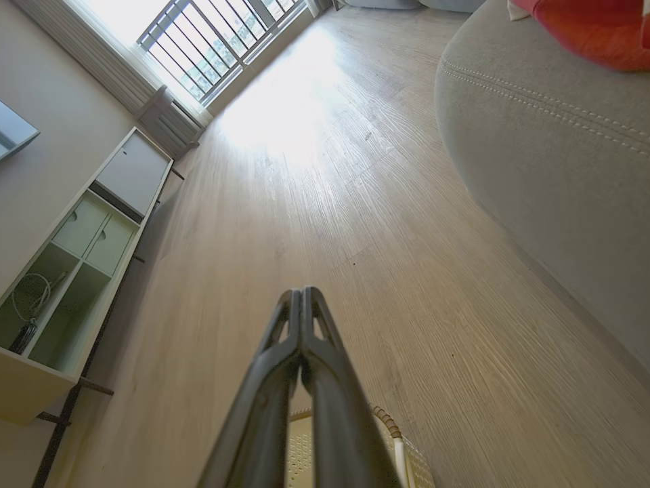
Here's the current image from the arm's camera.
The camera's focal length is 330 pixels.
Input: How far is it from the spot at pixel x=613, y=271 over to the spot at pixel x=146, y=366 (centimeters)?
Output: 132.2 centimeters
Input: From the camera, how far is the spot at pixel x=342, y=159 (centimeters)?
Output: 114.6 centimeters
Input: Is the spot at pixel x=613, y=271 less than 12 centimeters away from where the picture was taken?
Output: no
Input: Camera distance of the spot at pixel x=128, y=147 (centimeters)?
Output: 209.2 centimeters
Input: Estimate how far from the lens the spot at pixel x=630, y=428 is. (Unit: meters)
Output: 0.376 meters
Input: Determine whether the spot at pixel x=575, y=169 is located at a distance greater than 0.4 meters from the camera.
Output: no
